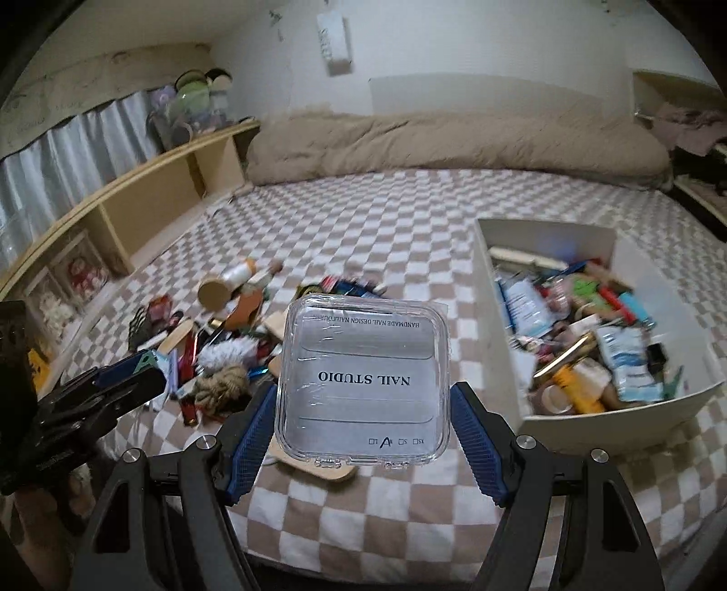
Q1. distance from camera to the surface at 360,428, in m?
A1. 0.100 m

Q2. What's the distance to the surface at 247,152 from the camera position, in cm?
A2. 107.9 cm

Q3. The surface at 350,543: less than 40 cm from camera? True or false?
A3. true

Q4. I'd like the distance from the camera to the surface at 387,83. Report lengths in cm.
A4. 96.6 cm

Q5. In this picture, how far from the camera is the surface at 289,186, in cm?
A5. 101.6 cm

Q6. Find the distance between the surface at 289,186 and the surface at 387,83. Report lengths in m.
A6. 0.676 m

